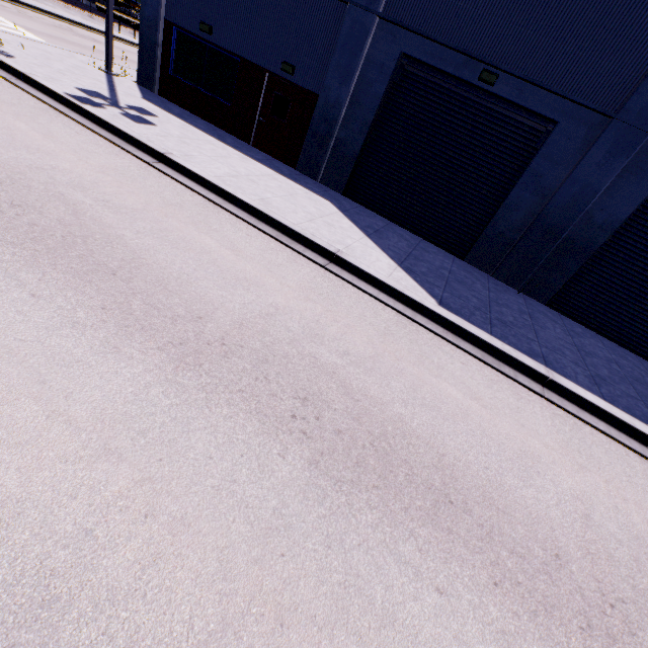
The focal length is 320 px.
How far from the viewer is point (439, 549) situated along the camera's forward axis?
3.08m

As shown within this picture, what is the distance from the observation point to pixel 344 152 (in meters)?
11.4

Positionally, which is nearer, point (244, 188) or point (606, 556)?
point (606, 556)

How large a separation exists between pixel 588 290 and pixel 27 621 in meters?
13.6

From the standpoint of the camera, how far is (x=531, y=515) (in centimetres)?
383

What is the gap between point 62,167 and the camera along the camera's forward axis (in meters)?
6.05

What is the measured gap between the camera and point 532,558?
3387 millimetres

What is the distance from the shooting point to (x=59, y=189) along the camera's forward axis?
542cm

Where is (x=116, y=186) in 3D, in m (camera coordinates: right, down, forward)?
(-4.02, -2.66, 6.29)

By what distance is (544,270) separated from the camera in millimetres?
10438

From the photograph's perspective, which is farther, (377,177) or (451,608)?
(377,177)

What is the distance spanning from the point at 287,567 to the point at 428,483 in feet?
6.06

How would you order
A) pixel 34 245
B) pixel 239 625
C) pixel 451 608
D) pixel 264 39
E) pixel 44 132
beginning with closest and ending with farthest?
1. pixel 239 625
2. pixel 451 608
3. pixel 34 245
4. pixel 44 132
5. pixel 264 39

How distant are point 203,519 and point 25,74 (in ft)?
40.9

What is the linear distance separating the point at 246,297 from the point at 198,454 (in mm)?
2684

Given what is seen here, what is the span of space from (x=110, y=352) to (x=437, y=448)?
13.0ft

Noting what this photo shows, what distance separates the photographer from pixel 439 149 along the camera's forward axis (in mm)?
10555

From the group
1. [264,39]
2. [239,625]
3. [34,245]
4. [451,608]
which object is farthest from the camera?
[264,39]

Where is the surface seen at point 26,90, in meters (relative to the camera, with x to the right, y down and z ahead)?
(-7.69, -6.04, 8.38)

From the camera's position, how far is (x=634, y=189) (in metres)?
8.84

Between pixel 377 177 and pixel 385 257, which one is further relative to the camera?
pixel 377 177

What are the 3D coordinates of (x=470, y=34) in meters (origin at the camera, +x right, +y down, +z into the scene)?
(4.04, -7.97, 8.94)

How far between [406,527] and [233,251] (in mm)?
5070
